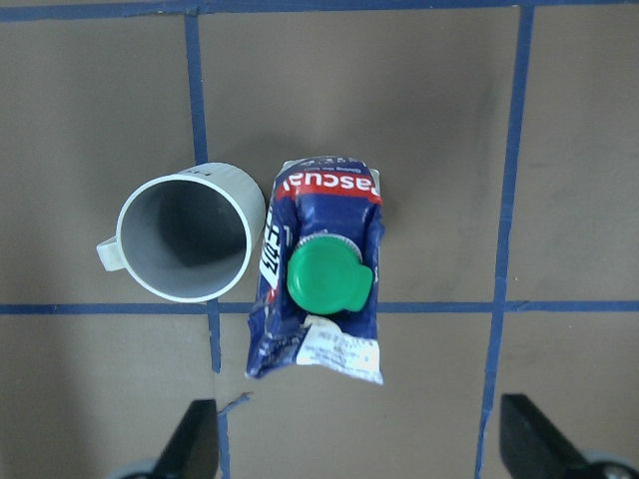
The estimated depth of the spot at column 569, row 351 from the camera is 40.2 cm.
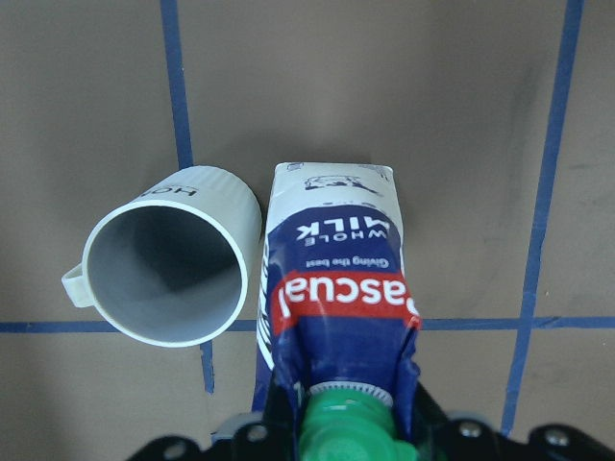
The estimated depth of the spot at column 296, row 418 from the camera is 13.1 cm.
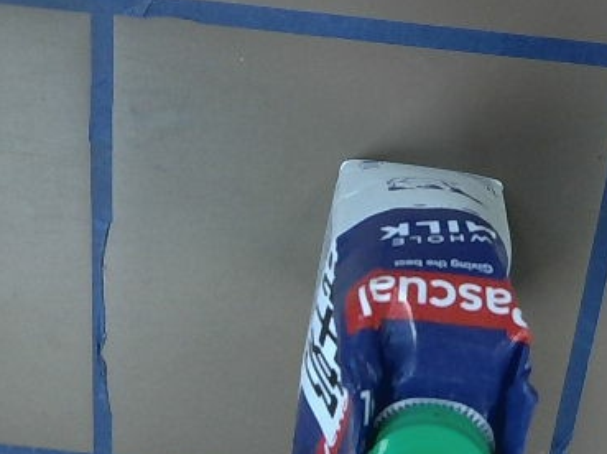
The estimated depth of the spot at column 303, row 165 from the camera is 35.4 cm.
